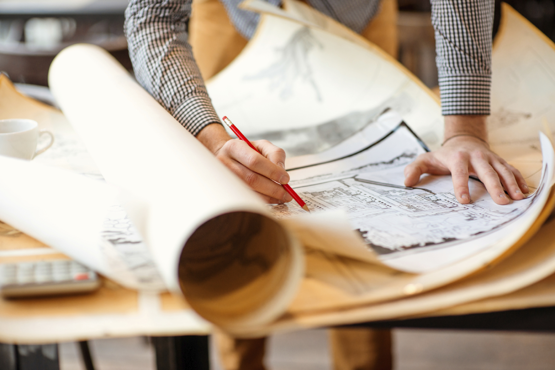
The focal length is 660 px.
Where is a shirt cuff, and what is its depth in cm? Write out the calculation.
Position in the image: (465, 94)
Edges: (441, 95), (490, 93)
Span in pixels = sqrt((490 - 441)^2 + (95 - 93)^2) = 49 px
Actual span ≈ 8.3 cm
Distance from the camera = focal length * actual span / span in pixels = 660 * 8.3 / 49 = 111.8 cm
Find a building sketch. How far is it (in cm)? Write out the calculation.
Position in the image: (394, 200)
Edges: (292, 178), (521, 214)
Span in pixels = sqrt((521 - 292)^2 + (214 - 178)^2) = 232 px
Actual span ≈ 32.5 cm
Distance from the camera = focal length * actual span / span in pixels = 660 * 32.5 / 232 = 92.5 cm
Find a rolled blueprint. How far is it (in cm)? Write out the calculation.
Position in the image: (177, 193)
Edges: (60, 53), (277, 313)
Span in pixels = sqrt((277 - 60)^2 + (313 - 53)^2) = 339 px
Actual span ≈ 40.0 cm
Distance from the camera = focal length * actual span / span in pixels = 660 * 40.0 / 339 = 77.9 cm
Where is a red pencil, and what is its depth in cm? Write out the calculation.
Position in the image: (252, 147)
Edges: (223, 116), (309, 211)
Span in pixels = sqrt((309 - 223)^2 + (211 - 116)^2) = 128 px
Actual span ≈ 18.2 cm
Distance from the camera = focal length * actual span / span in pixels = 660 * 18.2 / 128 = 93.8 cm
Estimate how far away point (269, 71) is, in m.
1.426
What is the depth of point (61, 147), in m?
1.161
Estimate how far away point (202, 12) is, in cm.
160.8
